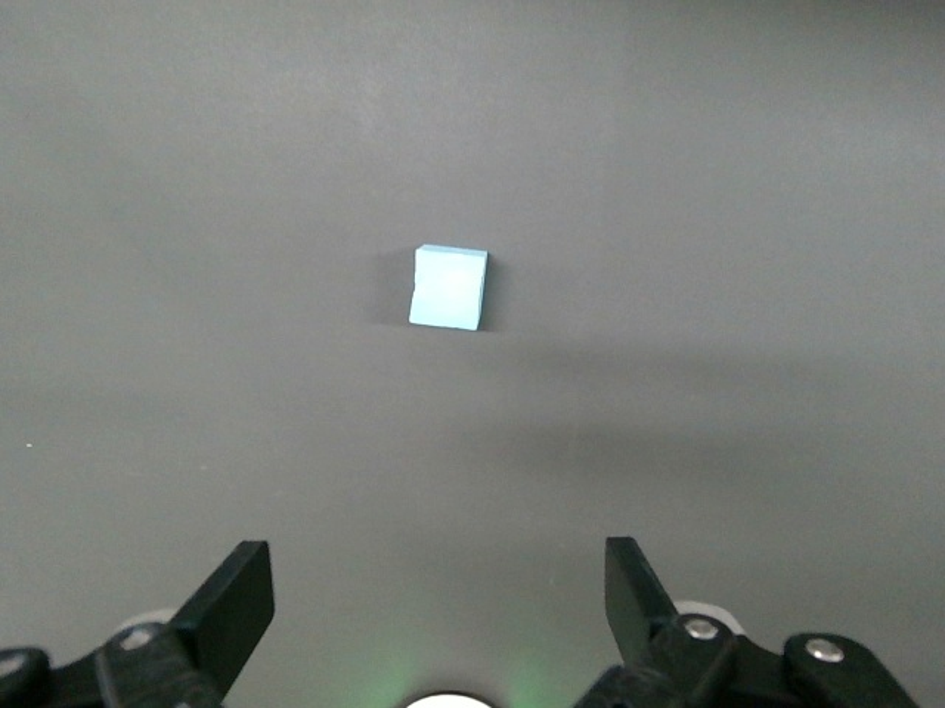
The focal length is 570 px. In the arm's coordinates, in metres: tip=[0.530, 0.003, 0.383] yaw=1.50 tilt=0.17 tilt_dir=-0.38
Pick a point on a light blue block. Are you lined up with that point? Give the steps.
Light blue block: pixel (451, 273)
Going straight down, the gripper lands at: (487, 322)
Error right in the picture ≈ -0.027 m
Error up in the picture ≈ 0.053 m
Picture right, in the arm's axes = (cos(yaw), sin(yaw)) = (cos(1.50), sin(1.50)) = (0.071, 0.997)
Picture up, in the arm's axes = (-sin(yaw), cos(yaw)) = (-0.997, 0.071)
Move = error right × picture right + error up × picture up = -0.027 × (0.071, 0.997) + 0.053 × (-0.997, 0.071) = (-0.055, -0.023) m
Target = tip + move = (0.530, 0.003) + (-0.055, -0.023) = (0.475, -0.020) m
Distance to move = √((-0.055)² + (-0.023)²) = 0.060 m
Lined up (within 0.02 m)? 0.060 ≥ 0.02, so no
